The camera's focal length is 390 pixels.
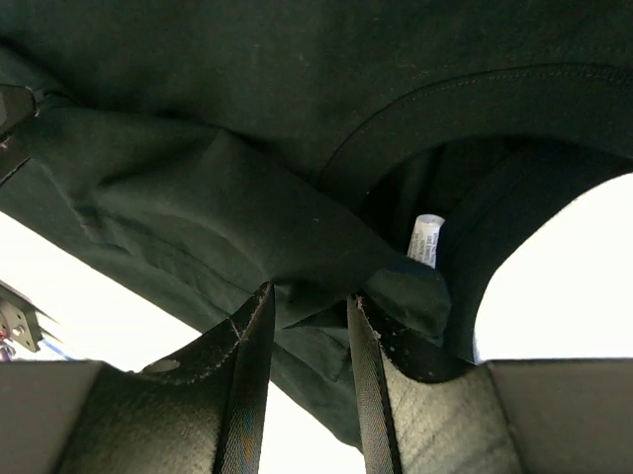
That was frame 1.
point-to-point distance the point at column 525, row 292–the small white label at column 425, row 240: 4.6 cm.
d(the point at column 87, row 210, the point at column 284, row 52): 16.2 cm.
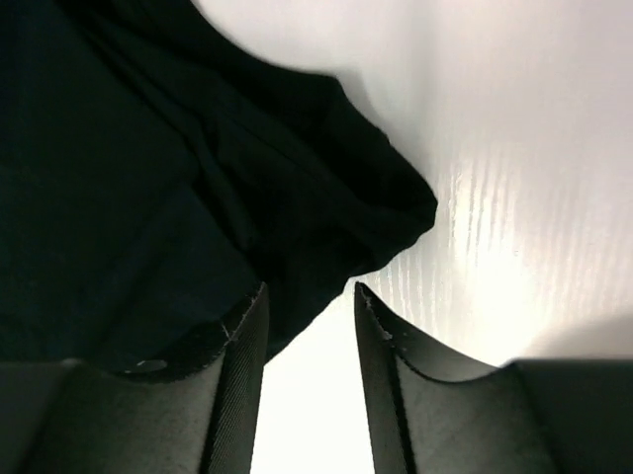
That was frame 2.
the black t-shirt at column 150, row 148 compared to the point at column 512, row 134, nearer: The point at column 512, row 134.
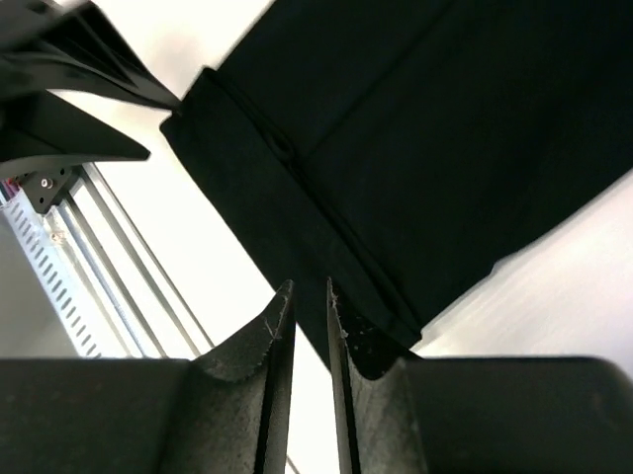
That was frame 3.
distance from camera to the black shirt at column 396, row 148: 25.7 cm.
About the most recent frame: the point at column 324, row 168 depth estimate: 27.6 cm.
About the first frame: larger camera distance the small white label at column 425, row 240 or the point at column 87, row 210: The point at column 87, row 210.
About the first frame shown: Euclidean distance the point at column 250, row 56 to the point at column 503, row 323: 15.6 cm.
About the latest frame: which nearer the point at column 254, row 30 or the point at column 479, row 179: The point at column 479, row 179.
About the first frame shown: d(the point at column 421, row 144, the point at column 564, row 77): 4.7 cm.
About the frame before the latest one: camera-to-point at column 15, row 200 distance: 20.0 cm.
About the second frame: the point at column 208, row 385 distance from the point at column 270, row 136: 12.2 cm.
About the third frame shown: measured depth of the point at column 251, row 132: 30.0 cm.
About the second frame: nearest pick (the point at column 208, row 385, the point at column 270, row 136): The point at column 208, row 385.
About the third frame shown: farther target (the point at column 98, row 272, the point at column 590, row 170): The point at column 98, row 272.
